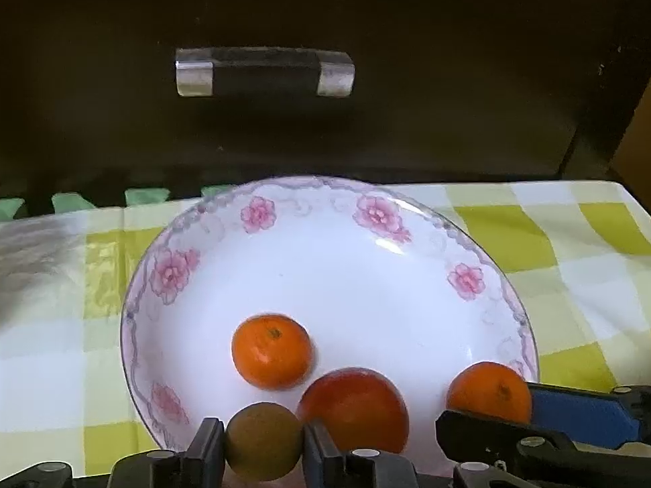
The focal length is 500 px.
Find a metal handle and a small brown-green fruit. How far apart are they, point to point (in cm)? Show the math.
Metal handle: pixel (263, 73), depth ≈ 23.0 cm
Small brown-green fruit: pixel (263, 442), depth ≈ 14.6 cm
Gap across the image ≈ 15.9 cm
Depth gap = 23.0 − 14.6 = 8.4 cm
Total distance = √(gap across the image² + depth gap²) = √(15.9² + 8.4²) = 18.0 cm
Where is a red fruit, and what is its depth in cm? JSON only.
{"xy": [355, 410], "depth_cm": 17.1}
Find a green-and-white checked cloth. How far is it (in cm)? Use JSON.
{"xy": [605, 279], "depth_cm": 27.6}
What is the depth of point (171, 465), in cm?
10.9
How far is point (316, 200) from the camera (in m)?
0.263
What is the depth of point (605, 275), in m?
0.277
